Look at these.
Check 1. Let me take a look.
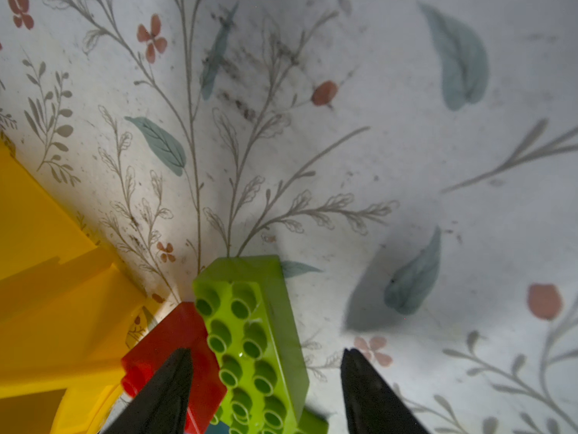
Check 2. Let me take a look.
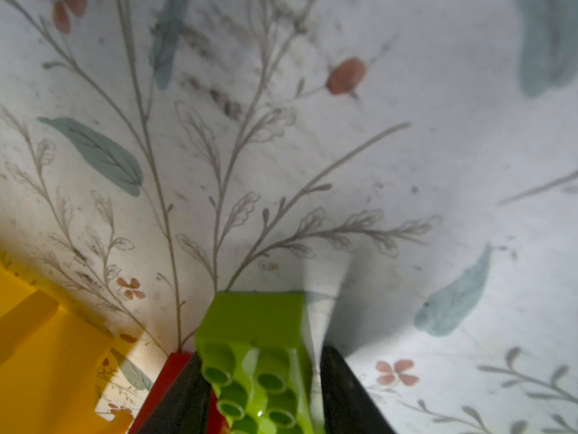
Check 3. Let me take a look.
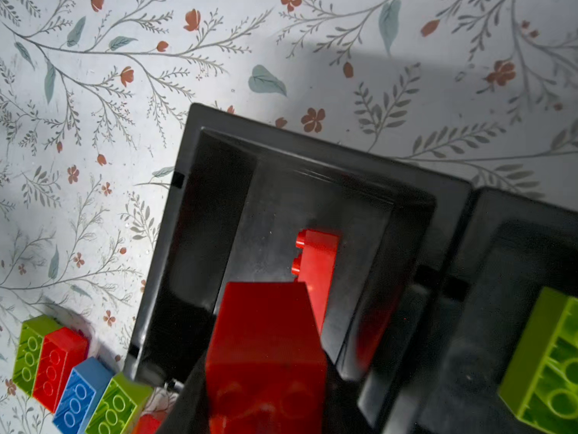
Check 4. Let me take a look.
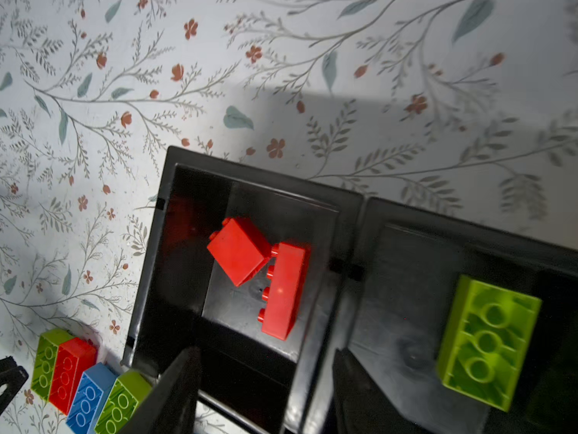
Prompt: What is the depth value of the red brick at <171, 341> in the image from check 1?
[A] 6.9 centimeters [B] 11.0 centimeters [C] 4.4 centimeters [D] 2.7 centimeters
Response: [B]

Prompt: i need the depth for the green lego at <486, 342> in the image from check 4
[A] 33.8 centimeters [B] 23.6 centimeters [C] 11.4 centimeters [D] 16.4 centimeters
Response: [D]

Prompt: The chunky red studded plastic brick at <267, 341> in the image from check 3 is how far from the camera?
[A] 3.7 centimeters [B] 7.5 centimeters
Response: [B]

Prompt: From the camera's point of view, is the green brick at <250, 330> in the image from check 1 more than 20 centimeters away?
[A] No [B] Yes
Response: [A]

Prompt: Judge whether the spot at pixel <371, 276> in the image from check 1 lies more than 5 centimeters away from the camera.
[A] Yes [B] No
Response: [A]

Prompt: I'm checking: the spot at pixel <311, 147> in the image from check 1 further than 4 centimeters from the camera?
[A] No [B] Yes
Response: [B]

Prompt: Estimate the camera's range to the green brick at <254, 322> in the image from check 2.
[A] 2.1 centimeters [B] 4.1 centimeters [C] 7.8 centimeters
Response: [C]

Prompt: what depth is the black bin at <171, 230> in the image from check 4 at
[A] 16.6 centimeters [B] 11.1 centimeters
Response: [A]

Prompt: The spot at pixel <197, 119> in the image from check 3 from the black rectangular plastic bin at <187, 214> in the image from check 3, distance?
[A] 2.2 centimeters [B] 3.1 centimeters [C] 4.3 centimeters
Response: [C]

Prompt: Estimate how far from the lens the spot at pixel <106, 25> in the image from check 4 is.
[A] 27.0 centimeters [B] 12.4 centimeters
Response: [A]

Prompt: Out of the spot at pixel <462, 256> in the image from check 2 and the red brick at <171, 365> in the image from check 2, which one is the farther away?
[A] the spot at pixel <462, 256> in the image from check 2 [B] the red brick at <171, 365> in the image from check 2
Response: [B]

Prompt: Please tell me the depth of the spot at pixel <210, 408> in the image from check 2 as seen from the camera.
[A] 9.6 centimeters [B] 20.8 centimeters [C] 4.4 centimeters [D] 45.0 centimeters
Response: [A]

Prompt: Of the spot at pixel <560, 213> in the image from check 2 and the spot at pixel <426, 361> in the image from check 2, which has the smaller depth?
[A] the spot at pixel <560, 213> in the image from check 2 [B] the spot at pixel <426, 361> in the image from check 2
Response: [A]

